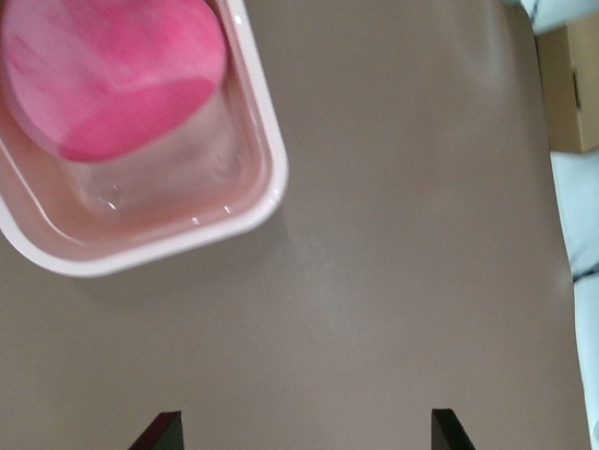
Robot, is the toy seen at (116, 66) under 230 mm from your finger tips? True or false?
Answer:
false
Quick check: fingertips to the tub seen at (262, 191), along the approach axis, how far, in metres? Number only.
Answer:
0.236
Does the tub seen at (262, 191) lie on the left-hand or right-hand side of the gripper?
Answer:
left
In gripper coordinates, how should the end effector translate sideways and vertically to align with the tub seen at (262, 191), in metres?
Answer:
left by 0.054 and up by 0.099
